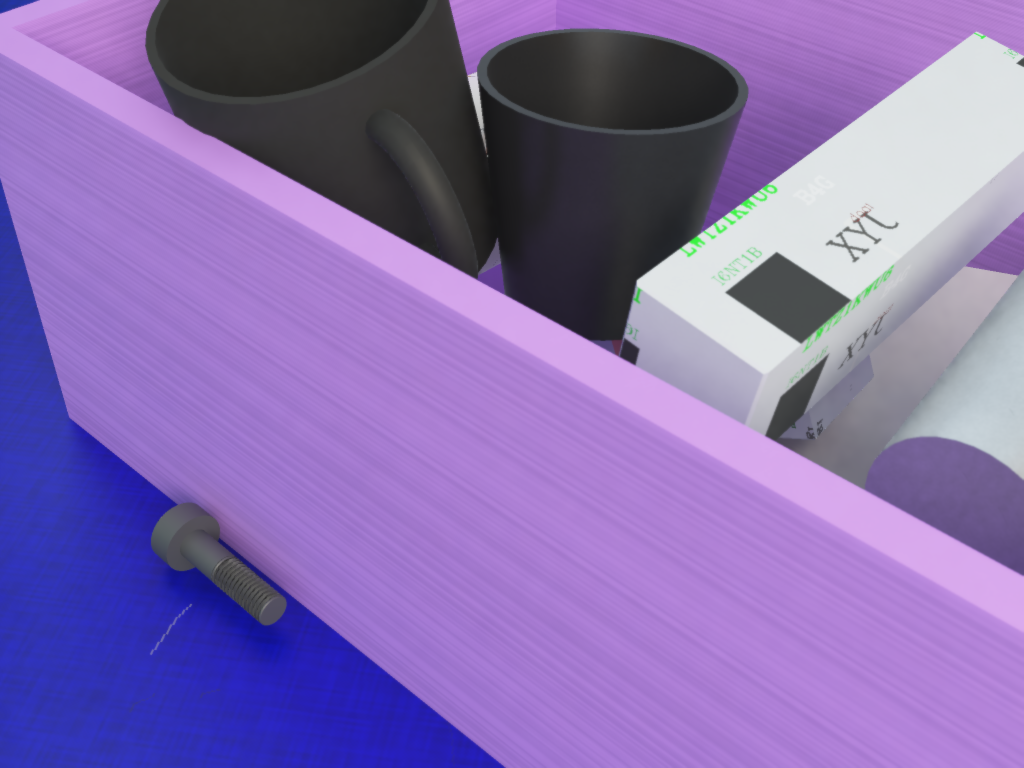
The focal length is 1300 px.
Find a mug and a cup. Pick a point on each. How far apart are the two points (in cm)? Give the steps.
Mug: at (342, 112), depth ≈ 36.0 cm
Cup: at (595, 180), depth ≈ 37.3 cm
Offset in the image plane ≈ 7.3 cm
Depth offset = 37.3 − 36.0 = 1.3 cm
Distance = √(offset in the image plane² + depth offset²) = √(7.3² + 1.3²) = 7.4 cm
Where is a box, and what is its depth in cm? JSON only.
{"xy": [839, 245], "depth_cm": 34.5}
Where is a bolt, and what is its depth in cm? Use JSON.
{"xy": [203, 551], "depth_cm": 45.6}
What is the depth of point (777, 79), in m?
0.566
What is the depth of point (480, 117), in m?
0.493
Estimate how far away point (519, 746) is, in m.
0.394
